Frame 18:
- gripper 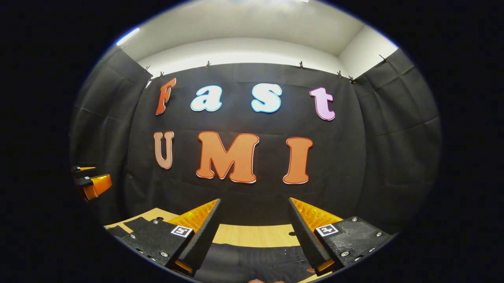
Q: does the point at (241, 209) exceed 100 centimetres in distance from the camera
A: No
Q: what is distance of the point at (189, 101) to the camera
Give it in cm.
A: 70.0 centimetres
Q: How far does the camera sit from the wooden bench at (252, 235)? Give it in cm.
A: 56.1 centimetres
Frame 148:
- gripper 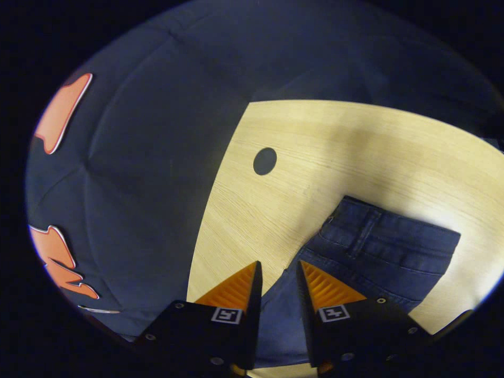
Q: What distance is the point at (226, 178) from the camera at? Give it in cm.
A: 40.1 centimetres
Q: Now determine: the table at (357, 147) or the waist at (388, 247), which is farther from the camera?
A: The table
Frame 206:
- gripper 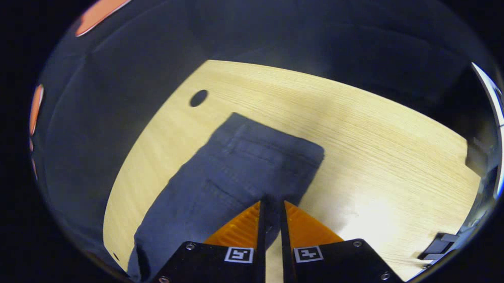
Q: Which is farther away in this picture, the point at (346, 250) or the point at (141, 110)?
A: The point at (141, 110)
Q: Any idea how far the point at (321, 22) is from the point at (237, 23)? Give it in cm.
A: 27.2 centimetres
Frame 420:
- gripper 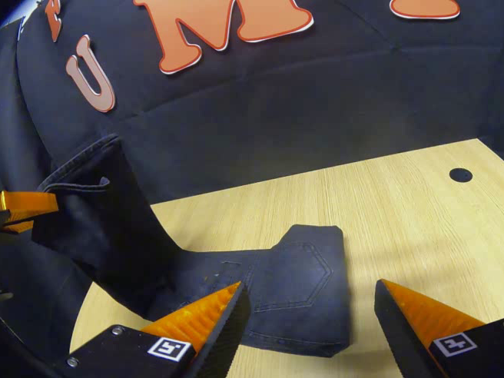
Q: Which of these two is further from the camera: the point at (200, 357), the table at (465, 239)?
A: The table at (465, 239)
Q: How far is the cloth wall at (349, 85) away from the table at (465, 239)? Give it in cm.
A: 41.8 centimetres
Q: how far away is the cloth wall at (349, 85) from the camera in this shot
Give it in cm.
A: 45.5 centimetres
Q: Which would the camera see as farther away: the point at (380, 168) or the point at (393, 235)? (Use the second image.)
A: The point at (380, 168)
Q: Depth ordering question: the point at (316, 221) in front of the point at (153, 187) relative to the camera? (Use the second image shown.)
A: Yes
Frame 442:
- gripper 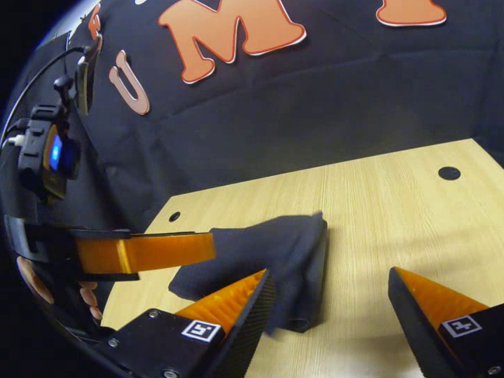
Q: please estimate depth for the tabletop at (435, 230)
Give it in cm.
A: 27.8 centimetres
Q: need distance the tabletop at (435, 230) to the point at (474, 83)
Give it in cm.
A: 44.3 centimetres
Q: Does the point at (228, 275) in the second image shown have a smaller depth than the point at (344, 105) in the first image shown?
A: Yes
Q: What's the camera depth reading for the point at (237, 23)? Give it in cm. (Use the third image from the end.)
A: 39.9 centimetres
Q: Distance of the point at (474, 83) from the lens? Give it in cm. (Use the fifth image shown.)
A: 27.9 centimetres
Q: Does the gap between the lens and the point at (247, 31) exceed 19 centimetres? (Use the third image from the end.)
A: Yes
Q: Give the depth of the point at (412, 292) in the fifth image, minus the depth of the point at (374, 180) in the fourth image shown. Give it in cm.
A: -40.9 centimetres
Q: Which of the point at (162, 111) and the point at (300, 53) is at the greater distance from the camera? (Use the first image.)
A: The point at (300, 53)
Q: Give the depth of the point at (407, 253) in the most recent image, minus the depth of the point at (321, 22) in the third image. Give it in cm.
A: -5.3 centimetres
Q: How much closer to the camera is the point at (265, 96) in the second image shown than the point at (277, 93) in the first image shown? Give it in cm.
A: 30.5 centimetres
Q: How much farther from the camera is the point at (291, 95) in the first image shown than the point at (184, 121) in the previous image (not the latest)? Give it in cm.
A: 11.8 centimetres
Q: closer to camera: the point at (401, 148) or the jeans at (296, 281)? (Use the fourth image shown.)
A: The jeans at (296, 281)
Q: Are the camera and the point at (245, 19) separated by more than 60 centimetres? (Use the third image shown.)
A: No
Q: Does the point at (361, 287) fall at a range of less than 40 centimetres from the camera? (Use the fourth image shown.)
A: Yes
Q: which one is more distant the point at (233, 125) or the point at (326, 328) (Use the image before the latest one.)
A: The point at (233, 125)
